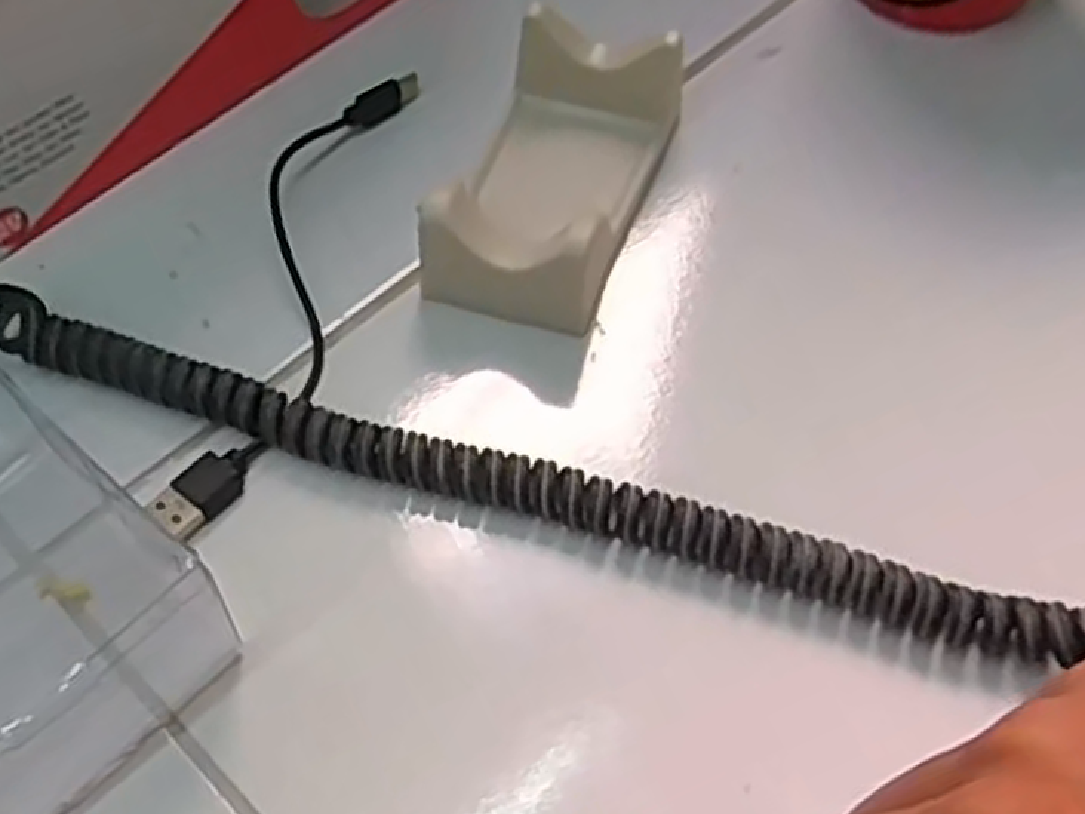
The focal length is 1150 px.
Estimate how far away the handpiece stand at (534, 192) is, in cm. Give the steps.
Edge pixels: (668, 34), (541, 329)
Real span ≈ 8.6 cm
Span in the image = √((668 - 541)² + (329 - 34)²) = 321 px
Depth = focal length × real span / span in the image = 1150 × 8.6 / 321 = 30.8 cm
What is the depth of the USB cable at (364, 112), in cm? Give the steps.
Edge pixels: (362, 91), (202, 528)
Real span ≈ 12.5 cm
Span in the image = √((362 - 202)² + (528 - 91)²) = 465 px
Depth = focal length × real span / span in the image = 1150 × 12.5 / 465 = 30.9 cm
